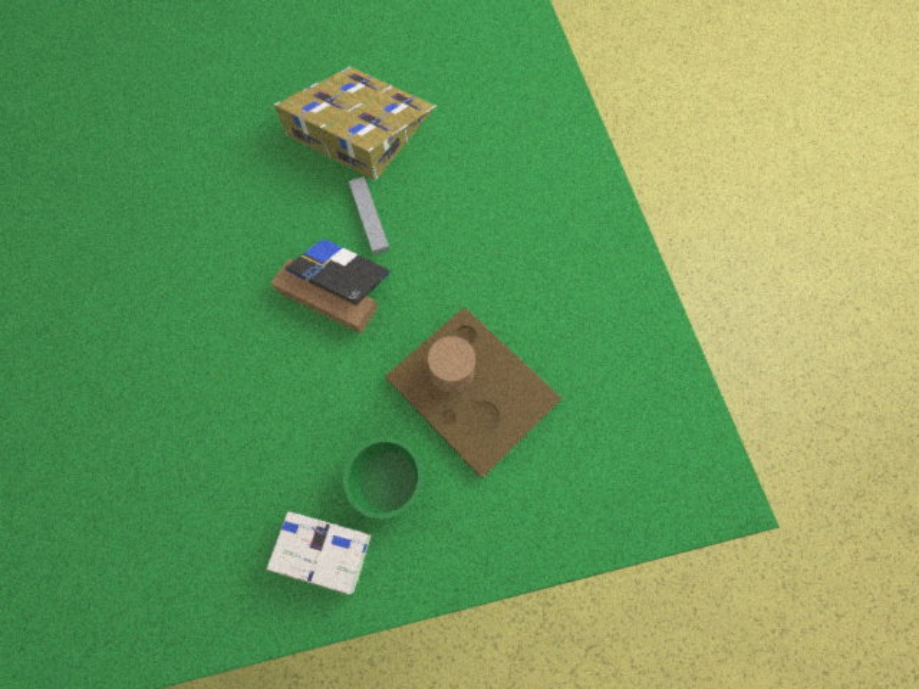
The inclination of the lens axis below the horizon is 68 degrees.
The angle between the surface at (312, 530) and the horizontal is 0 degrees.
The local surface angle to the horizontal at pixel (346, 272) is 25 degrees.
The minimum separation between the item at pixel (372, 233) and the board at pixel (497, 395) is 12 cm.
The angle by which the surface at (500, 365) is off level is 0 degrees.
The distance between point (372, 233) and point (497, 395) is 25 cm.
